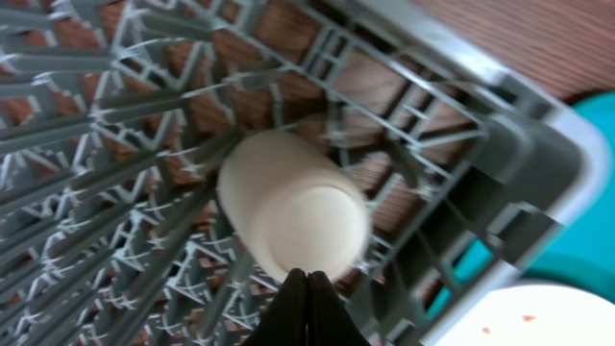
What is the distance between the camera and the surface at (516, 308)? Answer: 26.3 centimeters.
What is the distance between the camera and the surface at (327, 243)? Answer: 14.6 centimeters.
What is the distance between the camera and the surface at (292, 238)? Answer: 14.4 centimeters.
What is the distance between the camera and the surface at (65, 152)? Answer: 24.9 centimeters.
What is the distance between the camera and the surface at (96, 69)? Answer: 22.1 centimeters.
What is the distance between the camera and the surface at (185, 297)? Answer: 27.9 centimeters.
